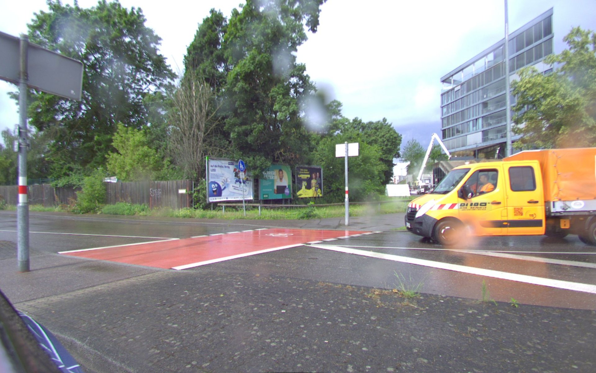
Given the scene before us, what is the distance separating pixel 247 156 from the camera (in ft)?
64.9

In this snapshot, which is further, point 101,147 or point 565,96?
point 101,147

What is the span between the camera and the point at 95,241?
930cm

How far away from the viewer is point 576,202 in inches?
307

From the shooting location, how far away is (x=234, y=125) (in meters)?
19.7

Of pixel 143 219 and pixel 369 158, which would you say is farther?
pixel 369 158

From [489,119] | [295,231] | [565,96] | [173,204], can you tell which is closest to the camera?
[295,231]

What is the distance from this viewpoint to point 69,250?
7810 mm

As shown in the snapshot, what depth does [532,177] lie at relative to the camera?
26.1 ft

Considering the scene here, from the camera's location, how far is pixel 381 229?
471 inches

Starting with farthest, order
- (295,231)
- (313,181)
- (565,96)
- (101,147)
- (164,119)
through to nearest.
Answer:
(101,147), (313,181), (164,119), (565,96), (295,231)

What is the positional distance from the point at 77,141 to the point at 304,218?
102ft

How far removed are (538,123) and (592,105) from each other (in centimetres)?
204

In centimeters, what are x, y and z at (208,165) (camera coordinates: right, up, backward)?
(-499, 113, -1825)

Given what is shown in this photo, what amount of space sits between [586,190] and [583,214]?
0.57 metres

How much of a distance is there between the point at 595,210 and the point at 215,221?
13.6 meters

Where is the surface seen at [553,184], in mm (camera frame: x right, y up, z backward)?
(6893, 34, -8226)

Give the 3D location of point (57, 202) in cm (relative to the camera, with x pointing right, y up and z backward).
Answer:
(-1766, -122, -2317)

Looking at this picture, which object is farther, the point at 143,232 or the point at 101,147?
the point at 101,147

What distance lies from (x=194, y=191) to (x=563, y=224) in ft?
53.1

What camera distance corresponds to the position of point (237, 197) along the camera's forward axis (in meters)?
20.0

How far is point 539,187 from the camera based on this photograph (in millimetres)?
7885

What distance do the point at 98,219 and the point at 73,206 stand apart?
7.21m
